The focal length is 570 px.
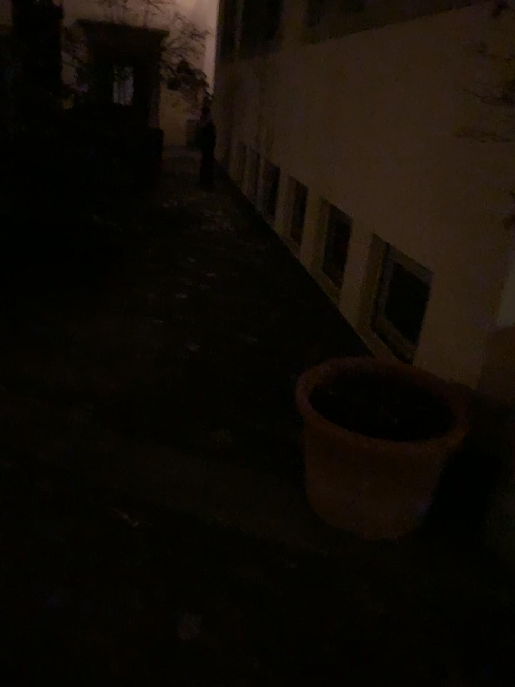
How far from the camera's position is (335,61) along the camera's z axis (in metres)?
4.02

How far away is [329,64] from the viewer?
412cm

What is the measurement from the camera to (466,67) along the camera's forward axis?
7.23ft

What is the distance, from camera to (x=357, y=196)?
3.37 meters

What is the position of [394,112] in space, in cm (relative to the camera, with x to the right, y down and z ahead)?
(70, -114, 290)

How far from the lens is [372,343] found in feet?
10.8

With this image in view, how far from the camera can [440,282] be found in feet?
7.88

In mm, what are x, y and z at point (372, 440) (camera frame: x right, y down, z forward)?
(358, 320, 1749)

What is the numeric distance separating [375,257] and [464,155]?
1155 mm

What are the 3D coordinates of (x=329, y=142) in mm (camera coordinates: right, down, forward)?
(508, -1340, 3938)

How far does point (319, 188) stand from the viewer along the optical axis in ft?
13.4

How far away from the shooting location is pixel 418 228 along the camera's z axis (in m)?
2.63

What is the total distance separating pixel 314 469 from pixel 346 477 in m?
0.16

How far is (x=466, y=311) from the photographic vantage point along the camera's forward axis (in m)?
2.16
